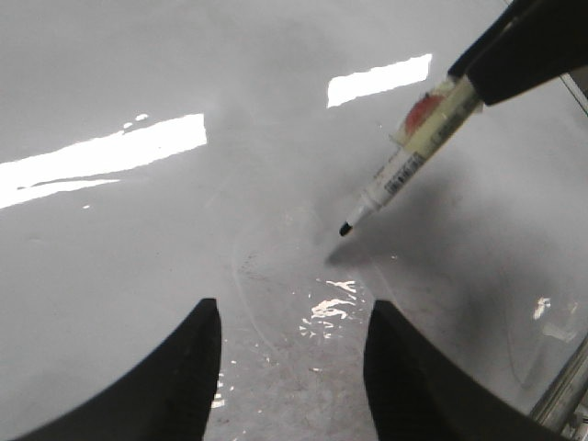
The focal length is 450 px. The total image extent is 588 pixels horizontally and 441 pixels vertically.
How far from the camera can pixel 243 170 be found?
25.2cm

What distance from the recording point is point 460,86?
219 millimetres

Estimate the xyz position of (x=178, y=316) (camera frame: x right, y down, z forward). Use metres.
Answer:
(-0.051, 0.050, 0.200)

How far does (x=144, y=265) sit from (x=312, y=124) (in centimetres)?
14.5

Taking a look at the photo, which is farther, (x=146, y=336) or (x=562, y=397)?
(x=562, y=397)

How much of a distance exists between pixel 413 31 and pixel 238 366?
33.8cm

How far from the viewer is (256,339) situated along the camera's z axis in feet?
0.70

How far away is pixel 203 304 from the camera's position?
0.11m

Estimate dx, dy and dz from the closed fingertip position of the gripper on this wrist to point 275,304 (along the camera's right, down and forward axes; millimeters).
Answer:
(-9, 18, 110)

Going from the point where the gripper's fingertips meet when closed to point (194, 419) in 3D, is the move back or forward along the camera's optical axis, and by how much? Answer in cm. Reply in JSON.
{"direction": "back", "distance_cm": 2.3}

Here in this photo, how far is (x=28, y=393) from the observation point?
0.536 ft

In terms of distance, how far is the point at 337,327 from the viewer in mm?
238

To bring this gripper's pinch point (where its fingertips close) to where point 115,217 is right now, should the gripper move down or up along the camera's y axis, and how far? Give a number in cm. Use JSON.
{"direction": "up", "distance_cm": 2.6}

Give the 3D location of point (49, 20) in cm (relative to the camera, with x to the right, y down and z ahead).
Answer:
(-12.4, -9.2, 23.2)

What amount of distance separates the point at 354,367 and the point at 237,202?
0.343 ft

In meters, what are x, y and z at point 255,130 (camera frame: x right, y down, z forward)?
(-0.023, -0.042, 0.268)

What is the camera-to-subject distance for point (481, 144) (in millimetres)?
388

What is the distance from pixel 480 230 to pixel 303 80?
0.17 metres

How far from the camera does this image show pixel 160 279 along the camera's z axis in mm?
203

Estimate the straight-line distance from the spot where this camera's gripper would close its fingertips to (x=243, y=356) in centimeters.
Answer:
10.1

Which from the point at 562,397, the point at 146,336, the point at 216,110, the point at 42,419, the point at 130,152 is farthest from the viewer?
the point at 562,397

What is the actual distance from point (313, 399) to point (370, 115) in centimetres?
20.0

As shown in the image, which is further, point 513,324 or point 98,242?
point 513,324

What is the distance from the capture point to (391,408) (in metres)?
0.09

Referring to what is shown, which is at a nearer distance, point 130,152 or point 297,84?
point 130,152

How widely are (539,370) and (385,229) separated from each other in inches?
5.57

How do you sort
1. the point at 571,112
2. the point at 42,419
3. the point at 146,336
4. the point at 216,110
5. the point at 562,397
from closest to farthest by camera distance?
1. the point at 42,419
2. the point at 146,336
3. the point at 216,110
4. the point at 562,397
5. the point at 571,112
